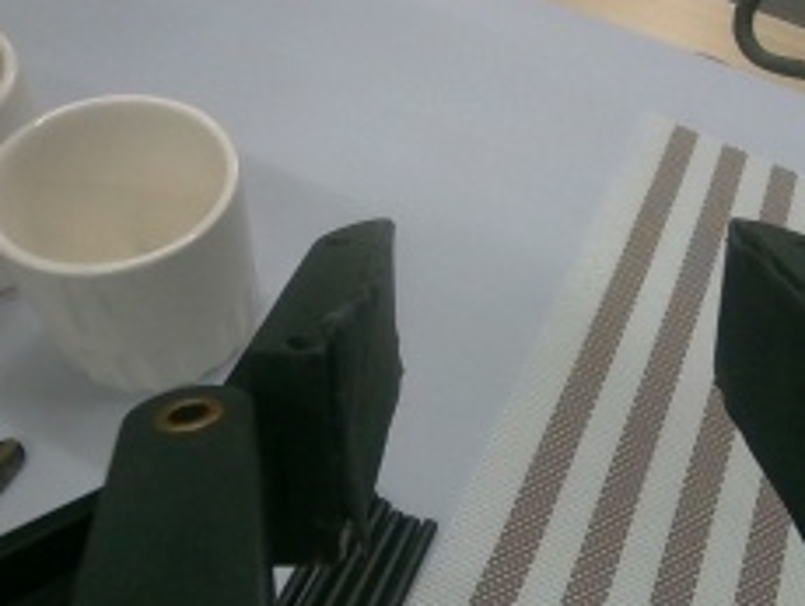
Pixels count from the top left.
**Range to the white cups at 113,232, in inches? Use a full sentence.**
The z-distance from the camera to the white cups at 113,232 is 9.4 in.

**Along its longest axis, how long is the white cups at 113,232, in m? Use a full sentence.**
The physical length of the white cups at 113,232 comes to roughly 0.083 m.

